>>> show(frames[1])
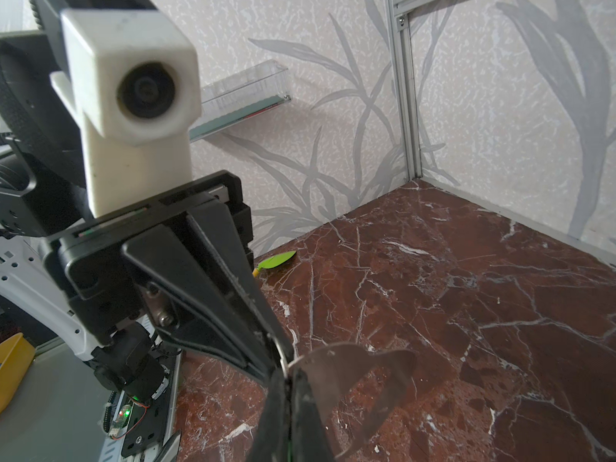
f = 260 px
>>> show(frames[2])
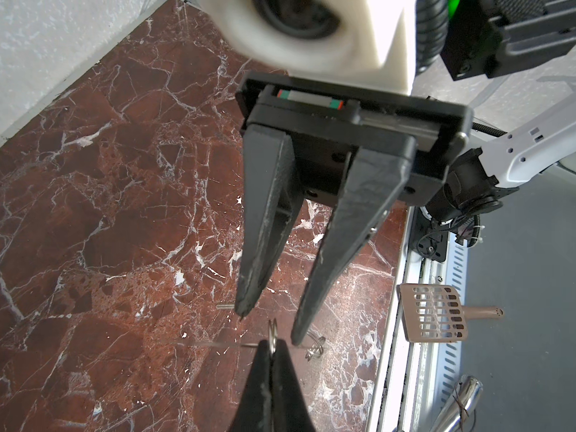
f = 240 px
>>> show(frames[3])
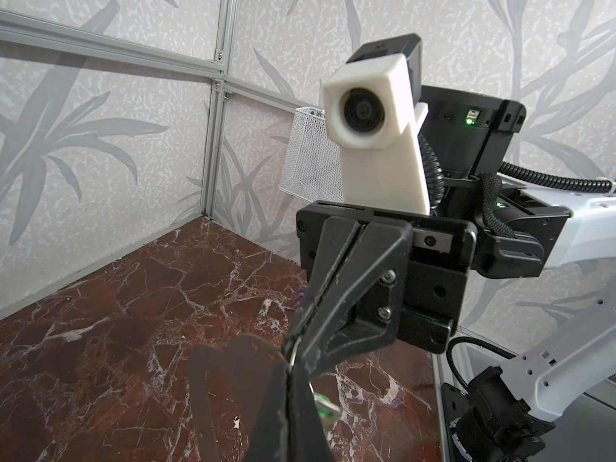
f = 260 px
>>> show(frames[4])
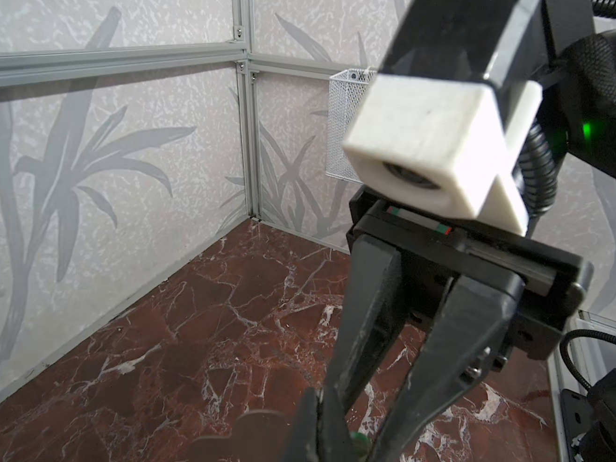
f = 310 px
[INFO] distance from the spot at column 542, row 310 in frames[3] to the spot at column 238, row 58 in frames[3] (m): 0.954
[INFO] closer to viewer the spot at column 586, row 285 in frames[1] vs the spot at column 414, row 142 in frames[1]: spot at column 586, row 285 in frames[1]
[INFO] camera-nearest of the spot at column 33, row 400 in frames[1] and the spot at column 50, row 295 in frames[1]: spot at column 50, row 295 in frames[1]
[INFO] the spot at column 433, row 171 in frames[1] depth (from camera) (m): 0.755
